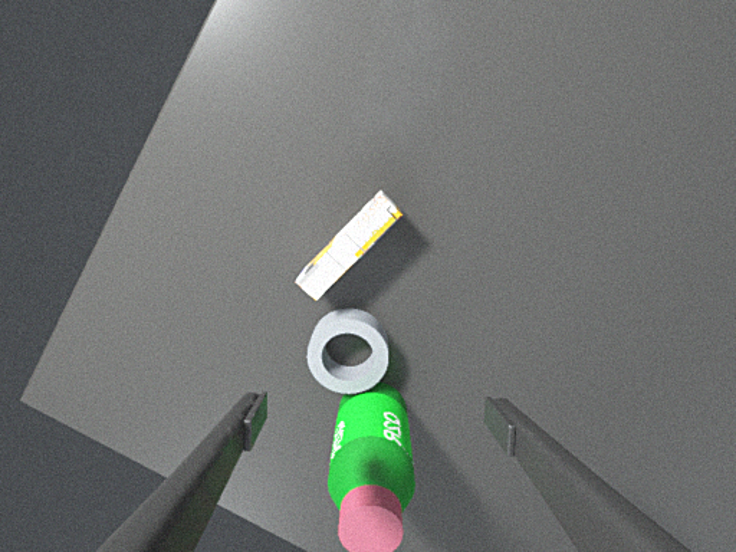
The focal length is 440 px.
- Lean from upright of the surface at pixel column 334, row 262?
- About 90°.
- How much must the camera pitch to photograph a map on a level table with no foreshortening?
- About 16°.
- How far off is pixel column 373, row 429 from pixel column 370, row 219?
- About 11.4 cm.
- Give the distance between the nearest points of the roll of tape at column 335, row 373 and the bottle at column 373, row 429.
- About 0.4 cm.
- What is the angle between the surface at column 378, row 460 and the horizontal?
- About 62°.
